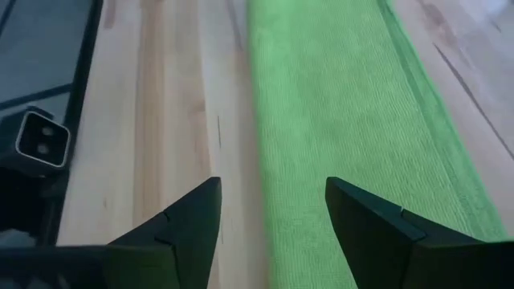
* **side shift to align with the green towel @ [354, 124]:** right by 7.2 cm
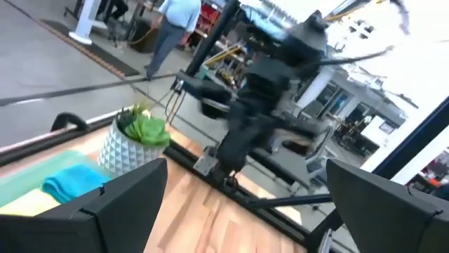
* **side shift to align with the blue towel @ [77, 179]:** left by 27.9 cm
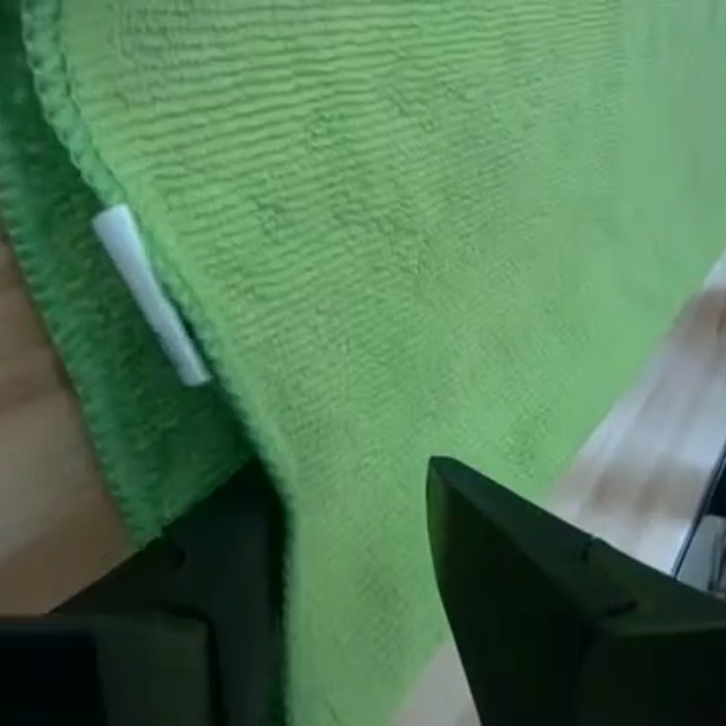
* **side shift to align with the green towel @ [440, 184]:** right by 1.9 cm
